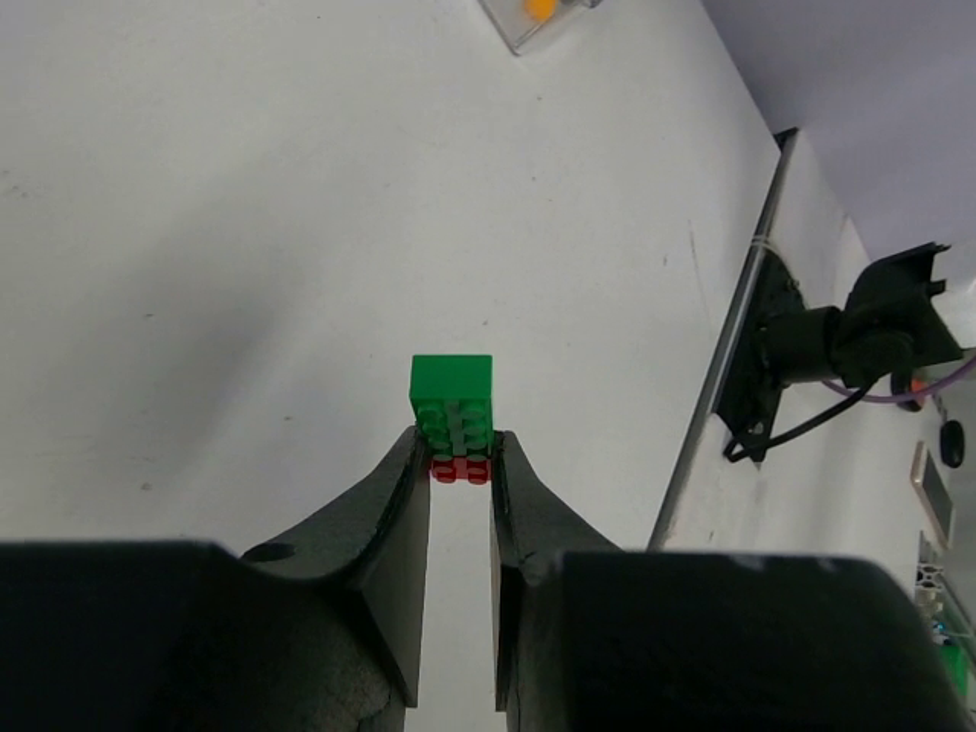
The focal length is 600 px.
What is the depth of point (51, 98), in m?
0.21
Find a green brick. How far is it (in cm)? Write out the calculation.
Pixel: (449, 385)
Edges: (414, 408), (490, 408)
Size in pixels = 490 - 414 = 76 px
Physical size ≈ 1.5 cm
Depth = focal length · physical size / size in pixels = 600 · 1.5 / 76 = 11.8 cm
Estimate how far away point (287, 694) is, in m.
0.05
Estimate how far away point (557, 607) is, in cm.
3.3
